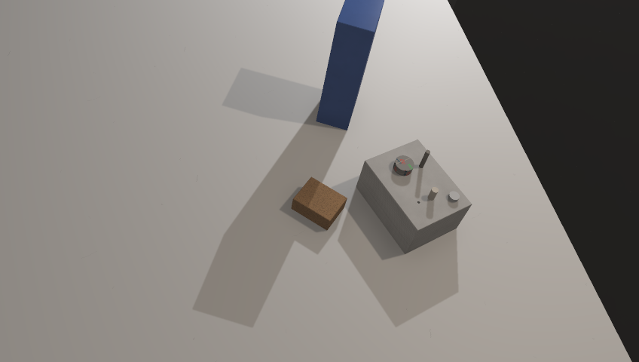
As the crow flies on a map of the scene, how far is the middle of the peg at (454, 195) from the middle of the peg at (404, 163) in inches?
roughly 4 inches
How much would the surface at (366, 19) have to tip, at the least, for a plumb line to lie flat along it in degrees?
roughly 90 deg
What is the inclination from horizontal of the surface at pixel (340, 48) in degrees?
roughly 90 deg
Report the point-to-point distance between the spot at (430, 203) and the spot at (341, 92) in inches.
roughly 10 inches
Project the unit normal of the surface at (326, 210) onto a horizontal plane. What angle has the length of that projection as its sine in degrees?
roughly 0 deg
